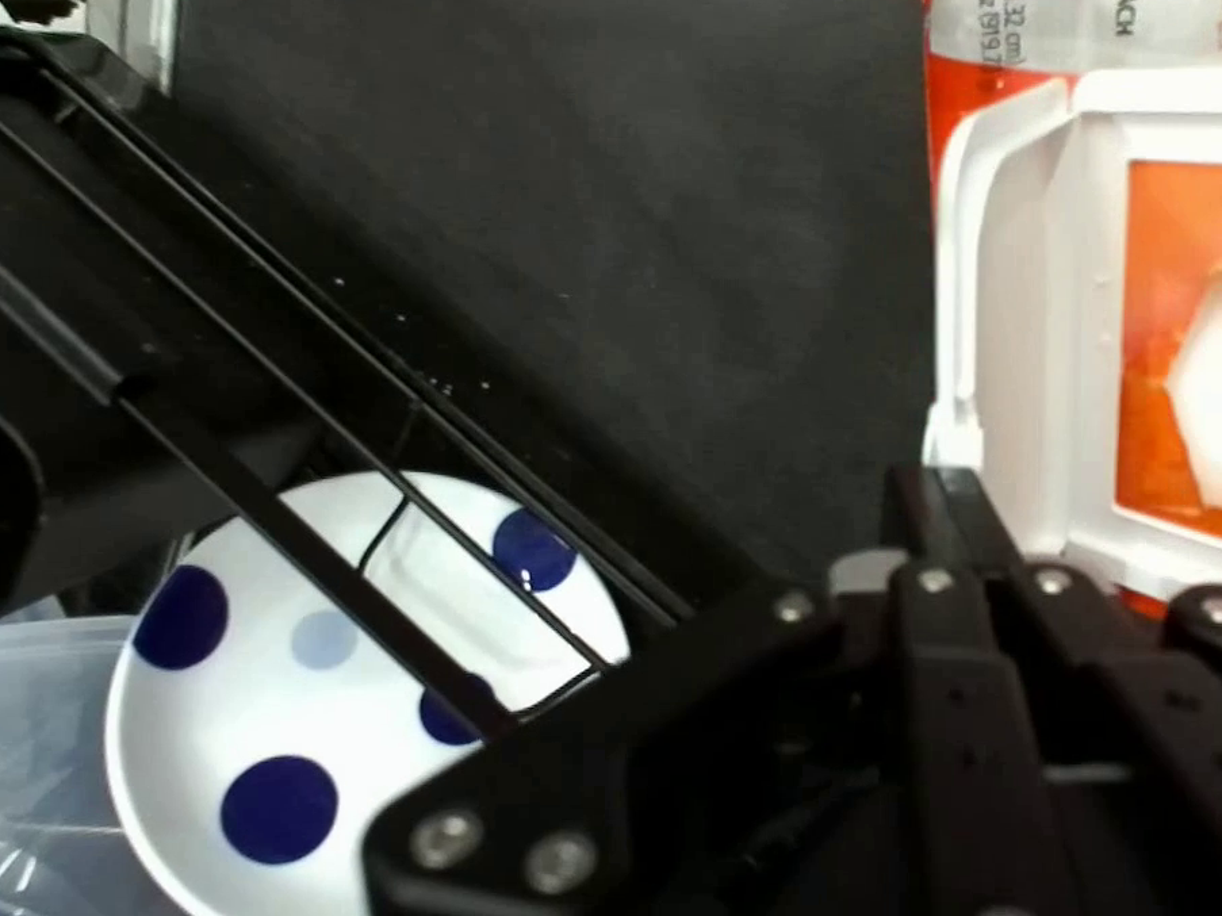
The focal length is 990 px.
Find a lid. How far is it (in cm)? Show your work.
Pixel: (1114, 180)
Edges: (1150, 594), (1193, 68)
Size in the image = sqrt((1193 - 1150)^2 + (594 - 68)^2) = 528 px
Real size: about 9.3 cm
Distance = focal length * real size / size in the image = 990 * 9.3 / 528 = 17.4 cm
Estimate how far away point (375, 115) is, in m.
0.331
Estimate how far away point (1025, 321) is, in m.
0.178
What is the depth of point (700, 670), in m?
0.106
